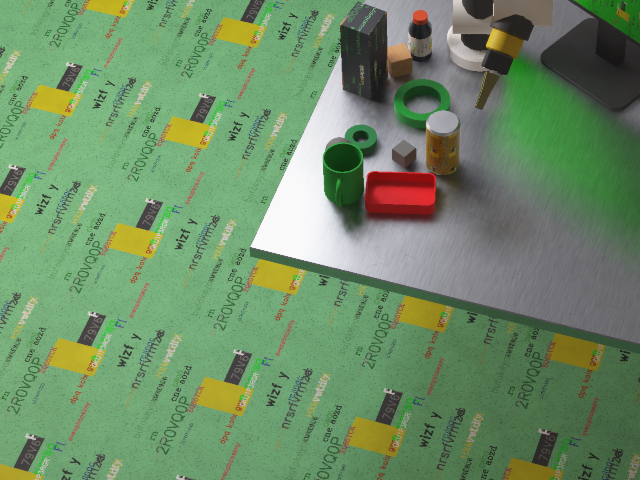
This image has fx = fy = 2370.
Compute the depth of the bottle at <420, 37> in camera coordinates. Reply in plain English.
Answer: From the viewpoint of this photo, the bottle at <420, 37> is 15.6 feet away.
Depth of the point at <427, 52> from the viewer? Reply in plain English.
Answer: The distance from the camera to the point at <427, 52> is 15.7 feet.
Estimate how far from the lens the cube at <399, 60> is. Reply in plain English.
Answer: From the lens, the cube at <399, 60> is about 15.6 feet away.
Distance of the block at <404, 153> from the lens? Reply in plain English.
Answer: From where the picture was taken, the block at <404, 153> is about 15.1 feet away.
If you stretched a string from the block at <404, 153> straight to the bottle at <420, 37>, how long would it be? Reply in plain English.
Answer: distance from the block at <404, 153> to the bottle at <420, 37> is roughly 0.9 feet
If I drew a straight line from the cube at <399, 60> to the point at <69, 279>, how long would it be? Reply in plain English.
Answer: The cube at <399, 60> and the point at <69, 279> sit about 3.4 feet from each other.
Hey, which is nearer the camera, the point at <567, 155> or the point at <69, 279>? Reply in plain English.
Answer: In the comparison between the point at <567, 155> and the point at <69, 279>, the closer to the camera is the point at <567, 155>.
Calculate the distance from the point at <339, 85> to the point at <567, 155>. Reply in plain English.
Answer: As the crow flies, the point at <339, 85> to the point at <567, 155> is 1.6 feet.
